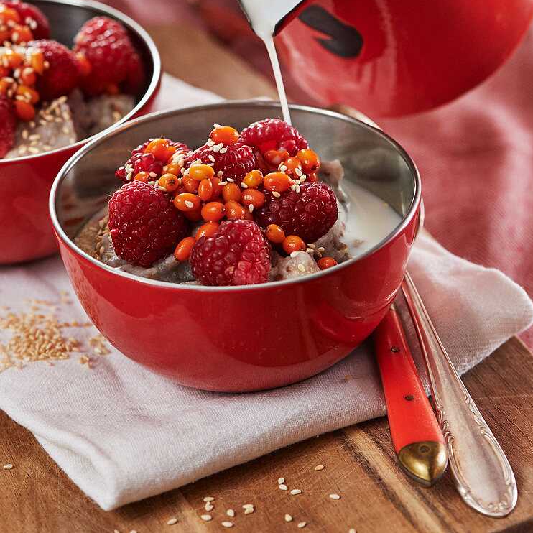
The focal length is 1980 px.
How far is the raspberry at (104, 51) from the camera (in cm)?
72.6
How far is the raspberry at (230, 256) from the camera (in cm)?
60.2
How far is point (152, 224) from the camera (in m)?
0.617
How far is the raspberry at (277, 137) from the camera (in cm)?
64.3
